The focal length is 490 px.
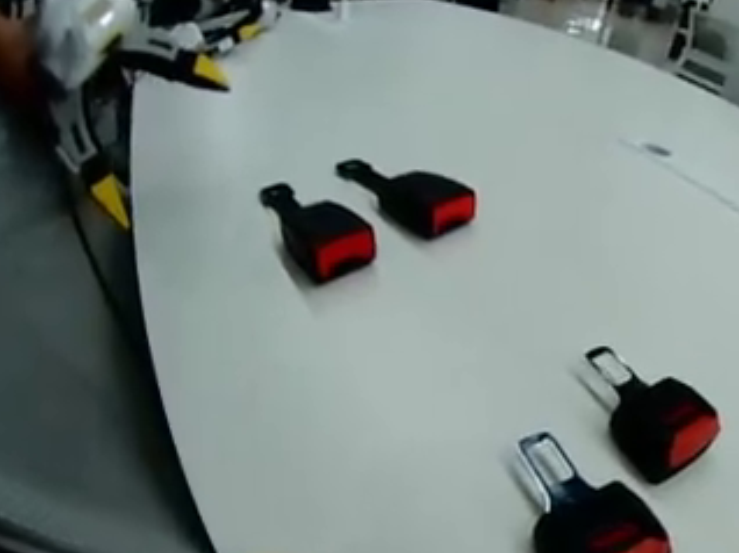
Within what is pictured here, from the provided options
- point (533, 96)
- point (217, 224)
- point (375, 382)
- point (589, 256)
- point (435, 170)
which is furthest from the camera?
point (533, 96)

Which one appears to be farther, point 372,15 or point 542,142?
point 372,15

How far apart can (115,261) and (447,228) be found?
0.953 ft

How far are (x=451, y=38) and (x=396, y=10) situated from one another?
53.6 centimetres

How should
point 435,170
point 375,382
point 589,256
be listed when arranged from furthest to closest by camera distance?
1. point 435,170
2. point 589,256
3. point 375,382

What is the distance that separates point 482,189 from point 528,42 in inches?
34.64

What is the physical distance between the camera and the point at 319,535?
19.8 centimetres

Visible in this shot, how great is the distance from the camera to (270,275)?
0.350 meters

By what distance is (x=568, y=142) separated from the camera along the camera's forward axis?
0.552 m

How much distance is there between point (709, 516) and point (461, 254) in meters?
0.246

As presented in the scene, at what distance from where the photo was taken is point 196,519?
0.702 feet

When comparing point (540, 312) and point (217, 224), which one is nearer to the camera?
point (540, 312)

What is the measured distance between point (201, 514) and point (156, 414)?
8.1 cm

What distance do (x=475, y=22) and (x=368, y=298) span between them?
1.310 meters

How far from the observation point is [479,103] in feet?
2.156

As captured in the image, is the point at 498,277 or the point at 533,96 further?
the point at 533,96

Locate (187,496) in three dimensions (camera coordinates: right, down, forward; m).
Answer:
(-0.101, 0.104, 0.225)

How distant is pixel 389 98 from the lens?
669 mm

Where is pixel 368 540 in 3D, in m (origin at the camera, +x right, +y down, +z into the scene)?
(-0.006, 0.113, 0.195)

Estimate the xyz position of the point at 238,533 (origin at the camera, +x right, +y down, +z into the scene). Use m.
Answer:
(-0.068, 0.111, 0.201)

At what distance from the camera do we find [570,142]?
0.553 meters

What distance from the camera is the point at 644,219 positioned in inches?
16.09

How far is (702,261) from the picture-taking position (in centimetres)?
35.5
